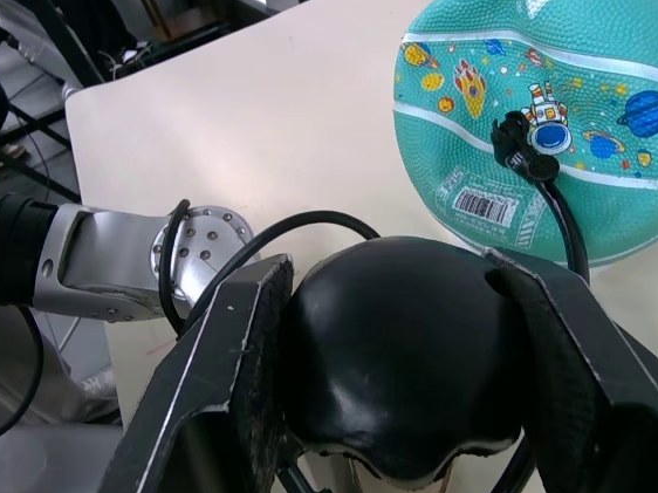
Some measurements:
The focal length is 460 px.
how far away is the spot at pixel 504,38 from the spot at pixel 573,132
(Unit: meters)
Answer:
0.062m
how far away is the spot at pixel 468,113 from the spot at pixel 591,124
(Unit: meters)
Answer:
0.066m
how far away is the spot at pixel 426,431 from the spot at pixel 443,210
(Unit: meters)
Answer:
0.195m
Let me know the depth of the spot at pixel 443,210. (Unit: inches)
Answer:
9.8in
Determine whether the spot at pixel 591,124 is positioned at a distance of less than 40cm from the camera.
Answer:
yes
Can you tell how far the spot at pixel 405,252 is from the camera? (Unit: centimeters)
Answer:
8.5cm
